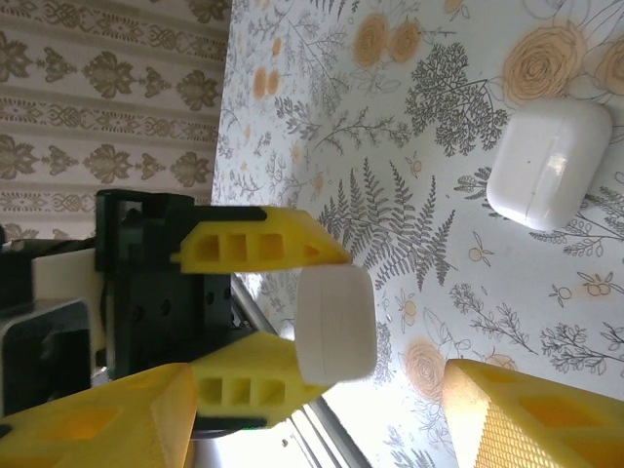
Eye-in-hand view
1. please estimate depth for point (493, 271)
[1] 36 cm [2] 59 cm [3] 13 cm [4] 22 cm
[4]
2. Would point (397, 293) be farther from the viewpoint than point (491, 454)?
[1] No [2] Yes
[2]
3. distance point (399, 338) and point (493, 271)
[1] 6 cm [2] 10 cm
[2]
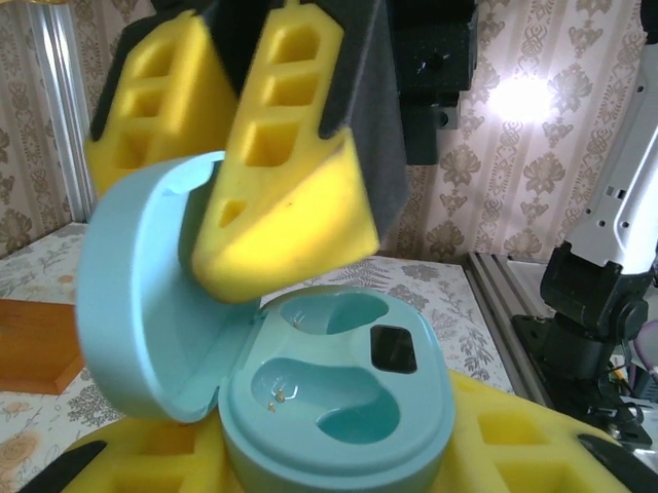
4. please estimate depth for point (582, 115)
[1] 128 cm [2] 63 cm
[2]
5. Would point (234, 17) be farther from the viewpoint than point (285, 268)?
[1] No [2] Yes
[2]
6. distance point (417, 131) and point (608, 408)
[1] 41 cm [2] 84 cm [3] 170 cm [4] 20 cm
[1]
